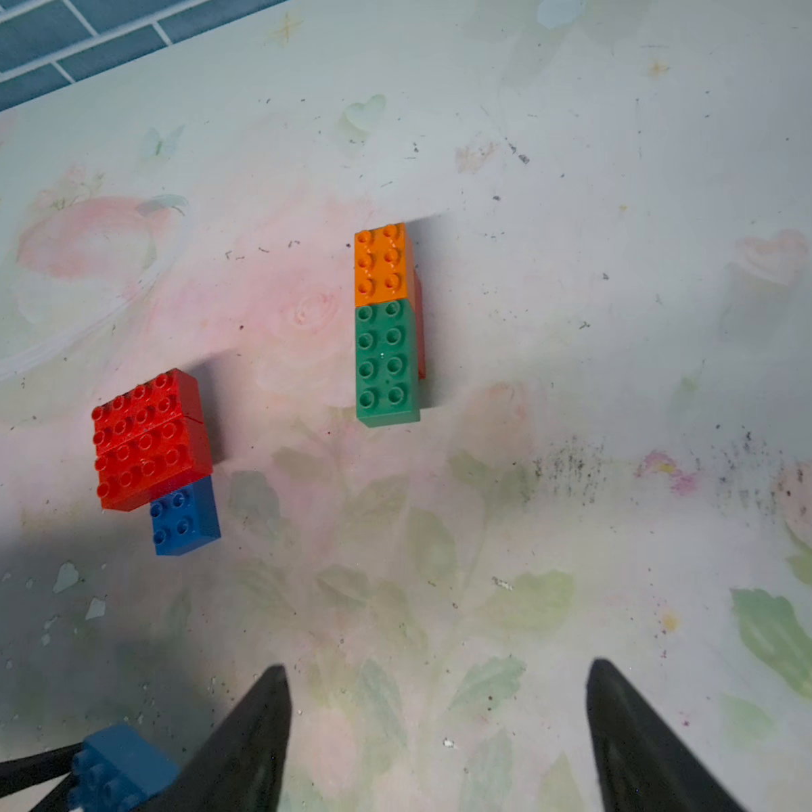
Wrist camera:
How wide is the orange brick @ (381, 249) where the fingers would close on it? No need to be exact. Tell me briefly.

The orange brick @ (381, 249): about 3 centimetres.

